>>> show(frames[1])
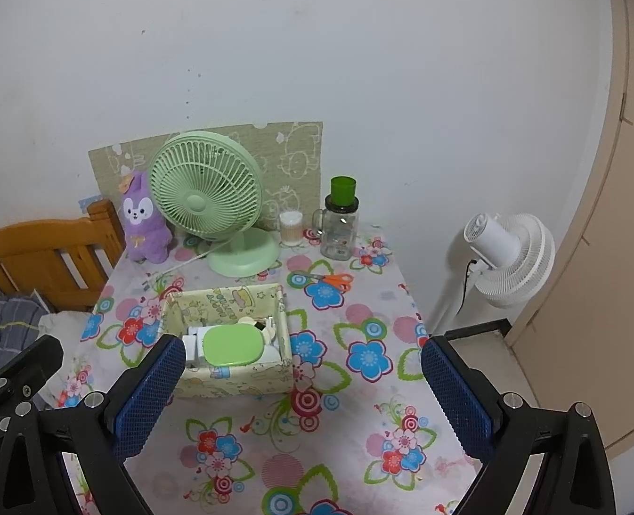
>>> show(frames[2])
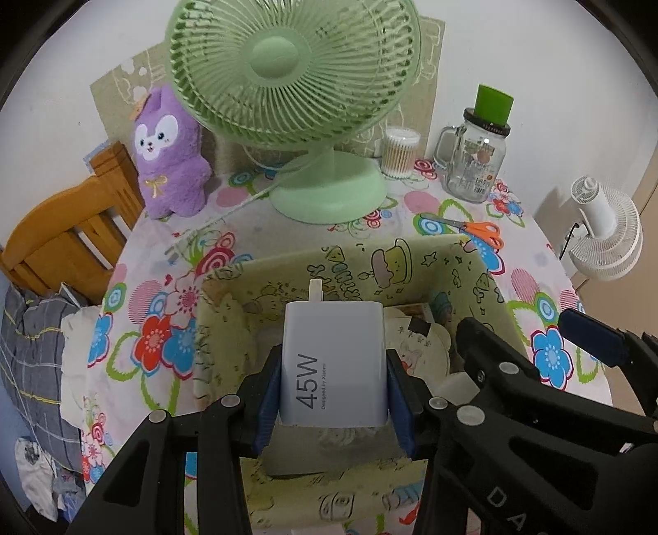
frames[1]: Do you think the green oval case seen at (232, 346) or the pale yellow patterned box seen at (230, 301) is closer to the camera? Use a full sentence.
Between the pale yellow patterned box seen at (230, 301) and the green oval case seen at (232, 346), the nearer to the camera turns out to be the green oval case.
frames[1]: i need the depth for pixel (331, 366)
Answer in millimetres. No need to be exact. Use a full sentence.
From the look of it, pixel (331, 366) is 460 mm from the camera.
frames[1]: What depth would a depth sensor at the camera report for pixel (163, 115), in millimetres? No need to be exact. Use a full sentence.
Measured from the camera, pixel (163, 115) is 529 mm away.
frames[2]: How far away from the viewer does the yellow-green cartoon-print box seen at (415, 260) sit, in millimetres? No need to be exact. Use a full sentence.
Looking through the camera, the yellow-green cartoon-print box seen at (415, 260) is about 178 mm away.
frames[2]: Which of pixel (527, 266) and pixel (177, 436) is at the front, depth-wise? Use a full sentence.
When pixel (527, 266) and pixel (177, 436) are compared by distance to the camera, the closer is pixel (177, 436).
